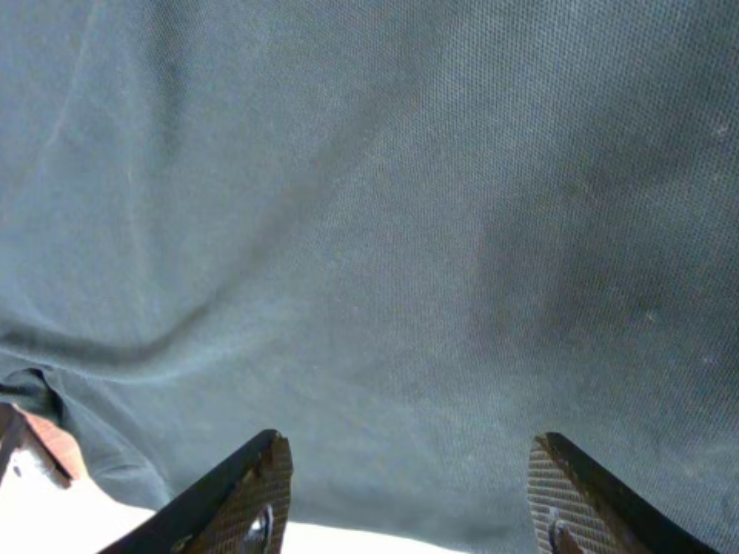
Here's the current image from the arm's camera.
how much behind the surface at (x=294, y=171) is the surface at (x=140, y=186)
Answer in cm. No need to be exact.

6 cm

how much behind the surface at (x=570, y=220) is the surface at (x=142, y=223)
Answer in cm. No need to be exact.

12 cm

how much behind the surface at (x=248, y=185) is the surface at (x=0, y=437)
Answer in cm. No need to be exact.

25 cm

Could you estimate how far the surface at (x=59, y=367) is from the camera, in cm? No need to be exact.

39 cm

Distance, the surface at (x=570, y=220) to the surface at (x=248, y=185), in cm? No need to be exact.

11 cm

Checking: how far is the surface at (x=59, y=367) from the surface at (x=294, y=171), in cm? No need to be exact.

32 cm

